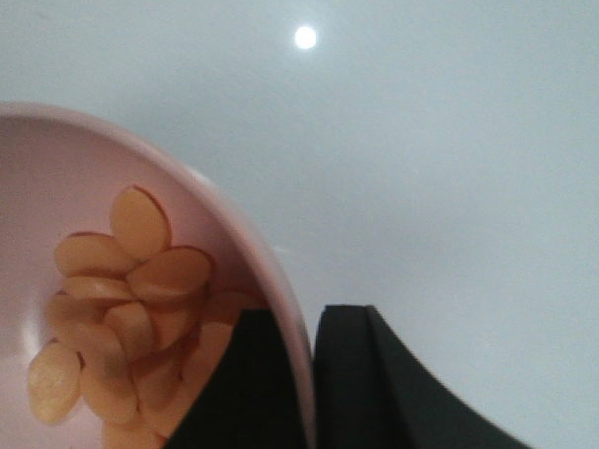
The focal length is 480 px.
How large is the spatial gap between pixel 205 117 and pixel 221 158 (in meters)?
0.025

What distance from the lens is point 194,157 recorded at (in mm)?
257

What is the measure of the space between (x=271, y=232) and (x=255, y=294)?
99mm

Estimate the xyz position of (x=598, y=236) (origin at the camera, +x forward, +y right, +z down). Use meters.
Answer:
(0.227, 0.138, 0.005)

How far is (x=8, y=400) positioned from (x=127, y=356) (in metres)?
0.041

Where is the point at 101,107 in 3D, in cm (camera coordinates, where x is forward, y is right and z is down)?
(26.9, -11.0, -6.5)

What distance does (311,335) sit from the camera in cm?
22.2

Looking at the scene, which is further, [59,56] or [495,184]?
[59,56]

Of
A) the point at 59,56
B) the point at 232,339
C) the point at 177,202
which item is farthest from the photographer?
the point at 59,56

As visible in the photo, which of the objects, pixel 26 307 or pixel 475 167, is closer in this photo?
pixel 26 307

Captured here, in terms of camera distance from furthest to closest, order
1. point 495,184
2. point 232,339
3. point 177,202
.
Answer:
1. point 495,184
2. point 177,202
3. point 232,339

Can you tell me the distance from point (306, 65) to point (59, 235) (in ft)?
0.516

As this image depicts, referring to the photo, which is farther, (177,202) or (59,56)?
(59,56)

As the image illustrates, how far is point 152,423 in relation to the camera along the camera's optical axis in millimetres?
151

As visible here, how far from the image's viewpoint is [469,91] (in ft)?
0.798

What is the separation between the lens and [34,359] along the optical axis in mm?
156

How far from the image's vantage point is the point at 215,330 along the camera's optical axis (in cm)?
14.9

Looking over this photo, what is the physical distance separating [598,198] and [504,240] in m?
0.047

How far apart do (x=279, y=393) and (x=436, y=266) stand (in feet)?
0.530

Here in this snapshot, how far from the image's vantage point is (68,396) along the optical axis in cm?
15.5

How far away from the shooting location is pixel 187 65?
0.265 meters

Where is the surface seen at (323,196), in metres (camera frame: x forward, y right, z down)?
(0.243, 0.012, -0.014)

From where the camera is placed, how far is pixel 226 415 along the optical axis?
8.1 centimetres
